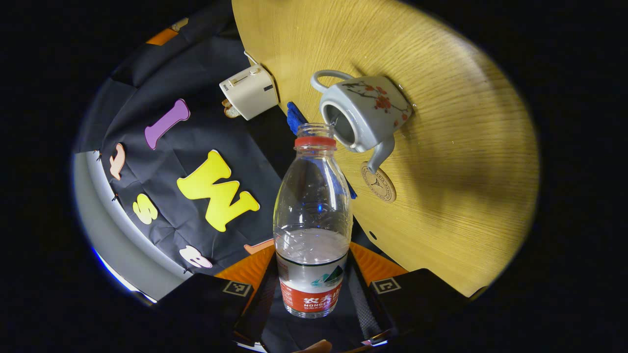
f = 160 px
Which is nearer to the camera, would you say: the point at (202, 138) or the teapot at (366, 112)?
Closer: the teapot at (366, 112)
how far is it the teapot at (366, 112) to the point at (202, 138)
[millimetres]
Around 689mm.
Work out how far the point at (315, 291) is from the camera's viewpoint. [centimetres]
The point at (315, 291) sits about 8.7cm away.
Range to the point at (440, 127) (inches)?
Approximately 4.5in.
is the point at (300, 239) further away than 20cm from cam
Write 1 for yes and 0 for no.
0
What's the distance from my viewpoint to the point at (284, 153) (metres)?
Depth: 0.615m.
